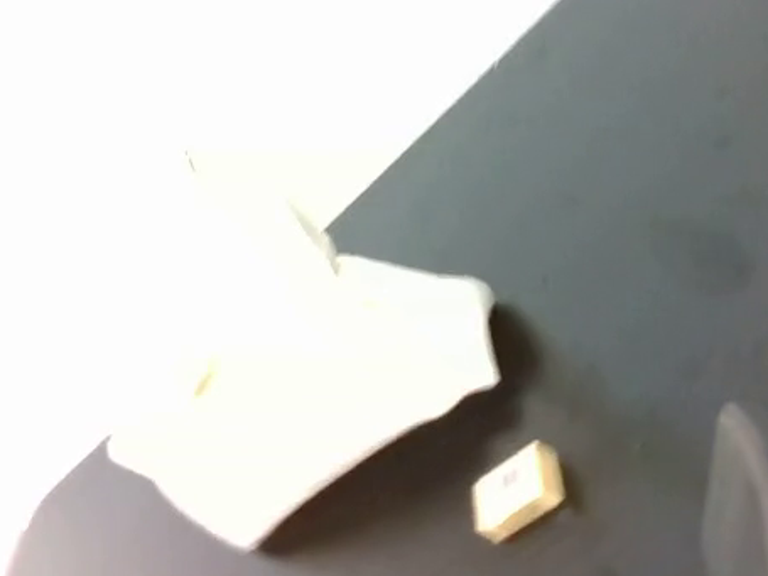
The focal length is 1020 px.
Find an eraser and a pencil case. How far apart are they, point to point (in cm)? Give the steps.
Eraser: at (519, 490), depth ≈ 40.2 cm
Pencil case: at (316, 402), depth ≈ 48.5 cm
Gap across the image ≈ 8.6 cm
Depth gap = 48.5 - 40.2 = 8.3 cm
Straight-line distance = √(gap across the image² + depth gap²) = √(8.6² + 8.3²) = 12.0 cm
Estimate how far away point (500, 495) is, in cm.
41.1
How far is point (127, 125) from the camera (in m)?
0.76
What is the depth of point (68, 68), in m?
0.73
